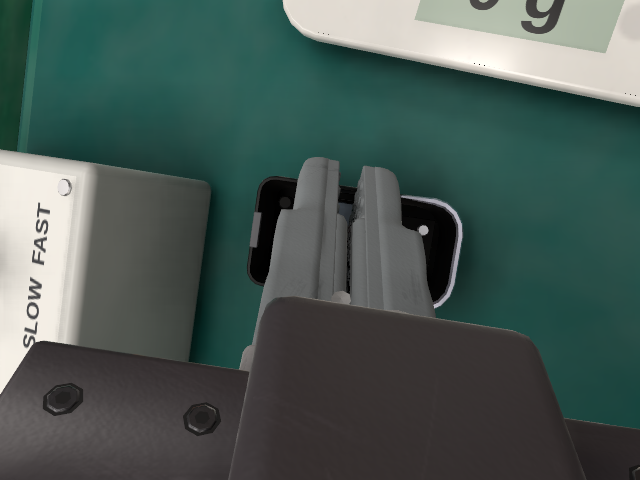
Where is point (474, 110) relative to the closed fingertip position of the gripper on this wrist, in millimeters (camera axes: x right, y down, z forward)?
(49, -35, 27)

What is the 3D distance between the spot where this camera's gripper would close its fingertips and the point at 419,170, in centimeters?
4.8

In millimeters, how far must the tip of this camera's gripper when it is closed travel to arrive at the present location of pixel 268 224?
38

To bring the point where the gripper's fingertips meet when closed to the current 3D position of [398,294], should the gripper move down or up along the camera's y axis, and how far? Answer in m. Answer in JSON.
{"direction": "down", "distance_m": 0.023}

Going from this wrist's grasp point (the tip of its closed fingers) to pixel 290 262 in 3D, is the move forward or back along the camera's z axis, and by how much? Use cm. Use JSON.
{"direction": "back", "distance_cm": 4.9}

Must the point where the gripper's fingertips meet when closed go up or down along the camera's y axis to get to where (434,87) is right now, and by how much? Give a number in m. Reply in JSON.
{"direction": "up", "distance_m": 0.044}

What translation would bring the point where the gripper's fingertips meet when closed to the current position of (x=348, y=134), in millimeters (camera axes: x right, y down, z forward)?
(4, -30, 44)

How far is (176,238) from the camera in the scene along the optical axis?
0.674 feet

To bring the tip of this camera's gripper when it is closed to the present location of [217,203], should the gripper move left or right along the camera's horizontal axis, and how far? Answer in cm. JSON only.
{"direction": "left", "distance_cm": 5.2}

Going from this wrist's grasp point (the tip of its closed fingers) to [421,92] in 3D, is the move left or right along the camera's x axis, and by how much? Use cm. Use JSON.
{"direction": "right", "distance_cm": 3.1}

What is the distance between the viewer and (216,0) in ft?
0.733

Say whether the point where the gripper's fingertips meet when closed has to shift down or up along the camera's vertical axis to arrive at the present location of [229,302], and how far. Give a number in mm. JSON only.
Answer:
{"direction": "down", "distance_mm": 39}

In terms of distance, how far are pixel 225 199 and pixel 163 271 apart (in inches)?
1.66

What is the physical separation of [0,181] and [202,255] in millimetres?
81

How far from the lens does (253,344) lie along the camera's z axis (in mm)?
90

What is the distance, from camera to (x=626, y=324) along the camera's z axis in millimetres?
168

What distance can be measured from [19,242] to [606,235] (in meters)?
0.195

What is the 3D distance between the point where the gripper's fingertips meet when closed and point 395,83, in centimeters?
6.4

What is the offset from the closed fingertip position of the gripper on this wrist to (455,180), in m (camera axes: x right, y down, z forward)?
(0.042, -0.010, 0.030)

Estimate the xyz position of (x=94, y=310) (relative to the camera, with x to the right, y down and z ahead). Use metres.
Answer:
(-0.075, 0.023, 0.171)
